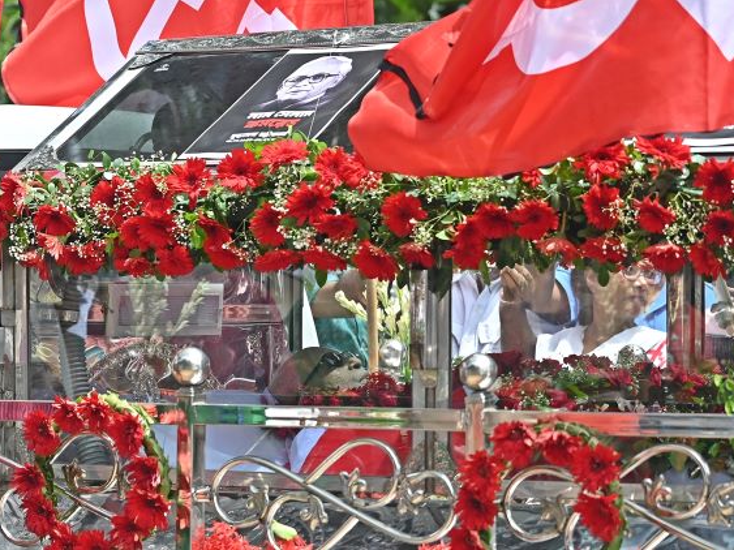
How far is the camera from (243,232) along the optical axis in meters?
12.2

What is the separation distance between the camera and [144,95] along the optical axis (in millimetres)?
14125

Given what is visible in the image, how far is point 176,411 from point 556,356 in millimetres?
1461

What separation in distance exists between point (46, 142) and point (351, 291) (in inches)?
56.5

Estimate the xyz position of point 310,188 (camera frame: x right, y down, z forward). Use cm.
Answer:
(-20, -30, 1166)

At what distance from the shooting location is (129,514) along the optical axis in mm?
10922

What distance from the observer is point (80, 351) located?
42.6ft

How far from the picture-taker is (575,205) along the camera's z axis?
1133cm

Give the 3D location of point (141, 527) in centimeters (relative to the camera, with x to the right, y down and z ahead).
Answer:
(-74, 83, 1090)

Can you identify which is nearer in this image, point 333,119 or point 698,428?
point 698,428

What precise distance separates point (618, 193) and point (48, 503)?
2.22 meters

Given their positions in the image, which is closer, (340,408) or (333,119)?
(340,408)

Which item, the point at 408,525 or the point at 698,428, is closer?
the point at 698,428

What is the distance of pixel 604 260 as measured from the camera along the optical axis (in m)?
11.3

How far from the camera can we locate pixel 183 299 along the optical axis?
42.0 ft

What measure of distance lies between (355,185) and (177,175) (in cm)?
84

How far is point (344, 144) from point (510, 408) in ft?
5.27

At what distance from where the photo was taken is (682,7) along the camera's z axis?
32.9 feet

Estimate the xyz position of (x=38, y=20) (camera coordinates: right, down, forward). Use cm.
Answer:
(-187, -145, 1891)

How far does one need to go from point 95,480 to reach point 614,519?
11.1 feet

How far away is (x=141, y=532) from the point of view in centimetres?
1093
